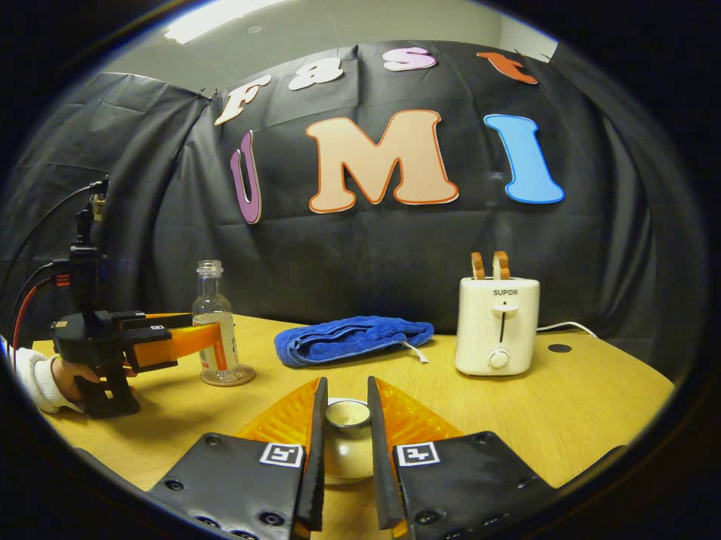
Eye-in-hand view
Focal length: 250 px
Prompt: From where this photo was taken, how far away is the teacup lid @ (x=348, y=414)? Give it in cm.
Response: roughly 10.7 centimeters

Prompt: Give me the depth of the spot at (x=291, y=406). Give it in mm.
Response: roughly 99 millimeters

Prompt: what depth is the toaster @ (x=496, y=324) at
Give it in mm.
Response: roughly 316 millimeters

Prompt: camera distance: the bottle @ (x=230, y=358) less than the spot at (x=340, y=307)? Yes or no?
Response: yes

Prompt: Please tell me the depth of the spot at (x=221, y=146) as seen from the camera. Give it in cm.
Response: roughly 78.4 centimeters

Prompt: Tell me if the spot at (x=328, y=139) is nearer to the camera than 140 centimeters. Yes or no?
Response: yes

